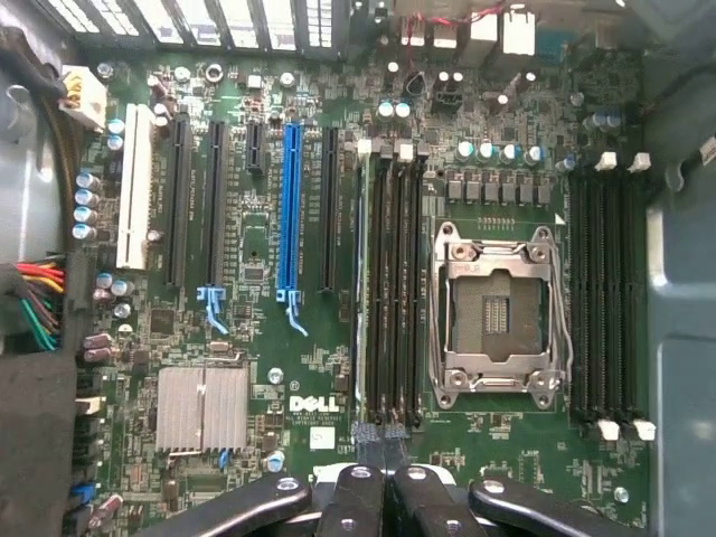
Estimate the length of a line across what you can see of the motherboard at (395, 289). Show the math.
True span ~ 28.4 cm
Opposite edges: (94, 295), (617, 285)
Span in pixels = sqrt((617 - 94)**2 + (295 - 285)**2) = 523 px
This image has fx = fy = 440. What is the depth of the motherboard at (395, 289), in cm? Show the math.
Depth = focal length * true span / span in pixels = 440 * 28.4 / 523 = 23.9 cm
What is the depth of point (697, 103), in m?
0.225
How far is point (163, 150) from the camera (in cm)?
24.2
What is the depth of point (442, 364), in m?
0.242
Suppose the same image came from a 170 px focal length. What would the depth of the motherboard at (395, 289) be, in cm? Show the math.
Depth = focal length * true span / span in pixels = 170 * 28.4 / 523 = 9.2 cm
